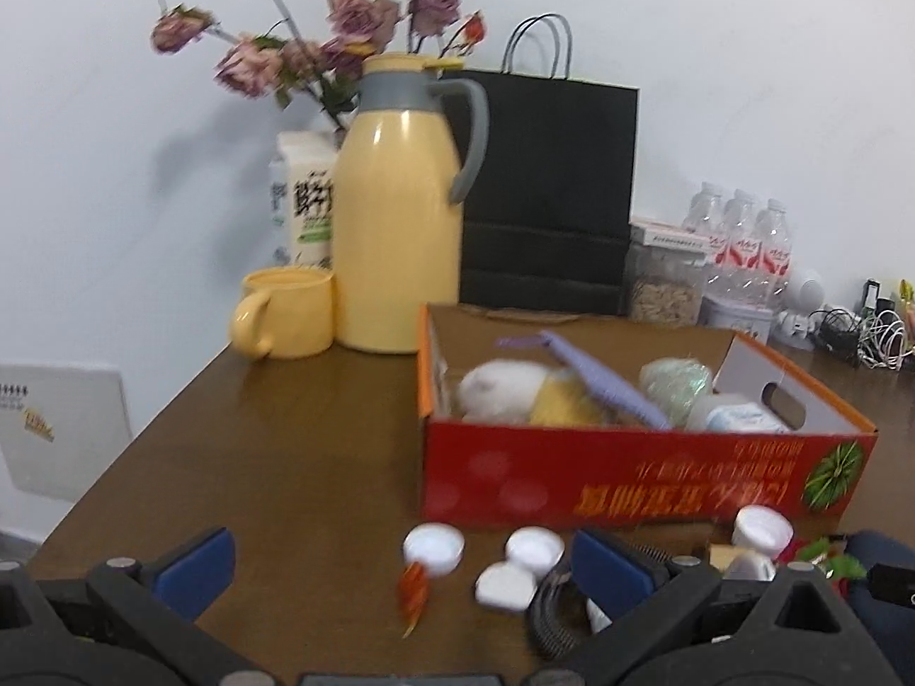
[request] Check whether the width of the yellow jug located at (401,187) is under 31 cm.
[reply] Yes
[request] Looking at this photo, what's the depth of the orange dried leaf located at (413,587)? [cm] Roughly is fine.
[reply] About 23 cm
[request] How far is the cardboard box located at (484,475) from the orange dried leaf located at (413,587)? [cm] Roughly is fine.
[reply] About 7 cm
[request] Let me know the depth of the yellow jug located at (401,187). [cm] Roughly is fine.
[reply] About 48 cm
